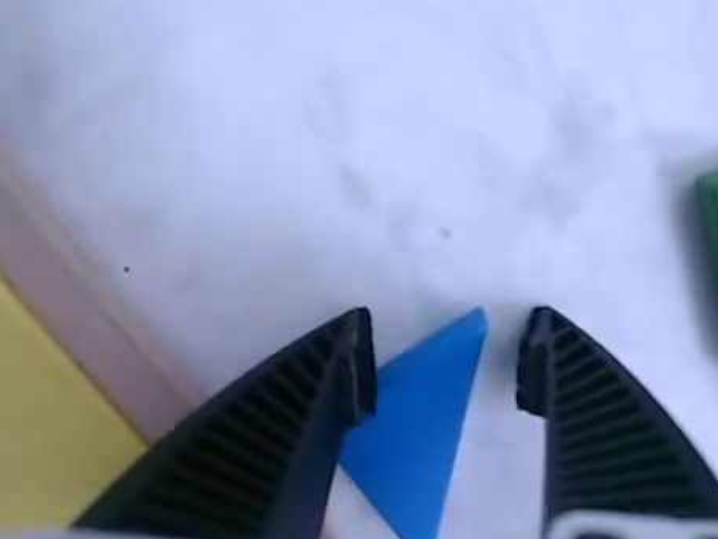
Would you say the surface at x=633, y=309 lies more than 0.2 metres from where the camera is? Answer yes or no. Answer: No.
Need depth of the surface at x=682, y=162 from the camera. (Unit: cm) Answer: Looks like 11.8 centimetres.
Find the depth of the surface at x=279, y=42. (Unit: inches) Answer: Looks like 4.8 inches.
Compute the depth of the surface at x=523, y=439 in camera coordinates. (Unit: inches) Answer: Looks like 5.6 inches.
